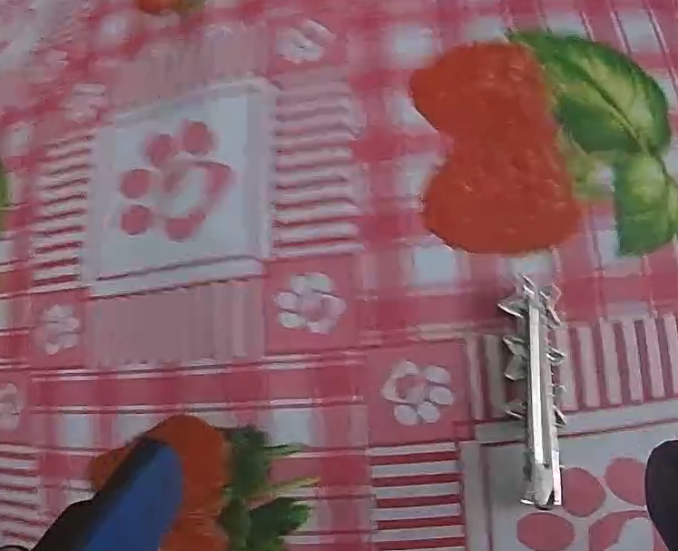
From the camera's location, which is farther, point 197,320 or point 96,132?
point 96,132

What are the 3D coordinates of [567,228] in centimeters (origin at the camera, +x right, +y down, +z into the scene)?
(6.7, -1.4, 15.5)

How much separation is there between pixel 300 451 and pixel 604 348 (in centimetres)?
9.3

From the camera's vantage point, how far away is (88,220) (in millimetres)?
197

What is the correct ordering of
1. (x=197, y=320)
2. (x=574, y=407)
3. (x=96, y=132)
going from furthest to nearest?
(x=96, y=132)
(x=197, y=320)
(x=574, y=407)

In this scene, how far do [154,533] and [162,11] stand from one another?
0.20m

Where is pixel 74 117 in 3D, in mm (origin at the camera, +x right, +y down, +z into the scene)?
(-113, -66, 212)

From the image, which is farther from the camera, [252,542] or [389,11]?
[389,11]

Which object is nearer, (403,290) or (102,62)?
(403,290)

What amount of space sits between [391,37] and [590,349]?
12.3 centimetres

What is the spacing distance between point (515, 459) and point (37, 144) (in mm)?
222

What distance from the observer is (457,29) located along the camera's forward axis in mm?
179

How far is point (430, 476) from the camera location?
149 millimetres

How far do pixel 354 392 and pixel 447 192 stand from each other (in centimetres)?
6.6

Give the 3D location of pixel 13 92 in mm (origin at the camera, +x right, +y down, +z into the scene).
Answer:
(-161, -88, 230)

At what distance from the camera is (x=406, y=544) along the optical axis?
146 millimetres

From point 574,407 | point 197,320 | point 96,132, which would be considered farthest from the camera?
point 96,132

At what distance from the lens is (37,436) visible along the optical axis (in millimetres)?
183

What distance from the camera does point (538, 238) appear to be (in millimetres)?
157

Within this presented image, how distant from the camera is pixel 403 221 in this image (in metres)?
0.17

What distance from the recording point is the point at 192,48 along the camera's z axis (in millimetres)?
204

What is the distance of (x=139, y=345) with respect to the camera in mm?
179

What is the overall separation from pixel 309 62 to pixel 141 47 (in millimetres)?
79
